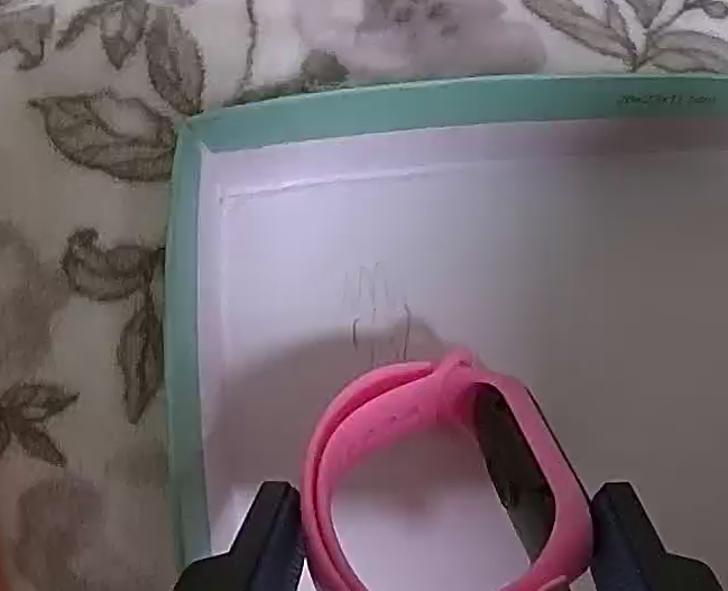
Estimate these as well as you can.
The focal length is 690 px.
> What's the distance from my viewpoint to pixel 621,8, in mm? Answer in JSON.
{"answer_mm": 189}
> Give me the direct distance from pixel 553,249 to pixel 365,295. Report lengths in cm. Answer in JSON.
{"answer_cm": 4.7}
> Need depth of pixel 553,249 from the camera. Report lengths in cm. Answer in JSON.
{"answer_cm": 16.2}
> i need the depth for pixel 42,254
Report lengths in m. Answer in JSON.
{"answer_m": 0.174}
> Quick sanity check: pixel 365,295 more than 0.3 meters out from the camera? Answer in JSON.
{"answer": false}
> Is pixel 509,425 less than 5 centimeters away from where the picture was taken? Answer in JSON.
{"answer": false}
